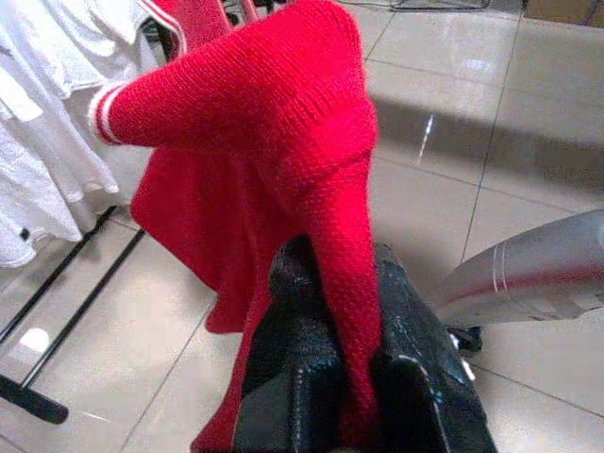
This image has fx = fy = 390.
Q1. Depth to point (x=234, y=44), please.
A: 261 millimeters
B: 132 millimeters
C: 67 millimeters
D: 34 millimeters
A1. C: 67 millimeters

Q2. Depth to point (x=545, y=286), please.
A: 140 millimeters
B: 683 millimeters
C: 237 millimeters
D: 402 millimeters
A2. D: 402 millimeters

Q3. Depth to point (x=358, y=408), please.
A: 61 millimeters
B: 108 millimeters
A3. A: 61 millimeters

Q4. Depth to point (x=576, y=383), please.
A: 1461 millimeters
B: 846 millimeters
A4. B: 846 millimeters

